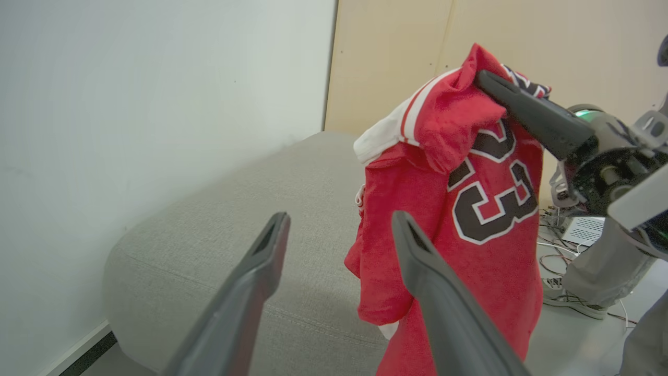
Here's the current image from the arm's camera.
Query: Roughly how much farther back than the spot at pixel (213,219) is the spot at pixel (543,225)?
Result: Approx. 0.824 metres.
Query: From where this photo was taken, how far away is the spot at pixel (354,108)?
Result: Approx. 1.355 metres.
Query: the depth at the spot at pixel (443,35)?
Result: Approx. 1.097 metres.
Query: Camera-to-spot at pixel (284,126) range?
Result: Approx. 1.111 metres.
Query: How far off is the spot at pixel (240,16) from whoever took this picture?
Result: Approx. 0.694 metres.
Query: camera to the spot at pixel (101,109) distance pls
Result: Approx. 0.444 metres.
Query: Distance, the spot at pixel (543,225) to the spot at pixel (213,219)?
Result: Approx. 1.539 metres.
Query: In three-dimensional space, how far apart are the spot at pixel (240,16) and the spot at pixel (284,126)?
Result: Approx. 0.462 metres.
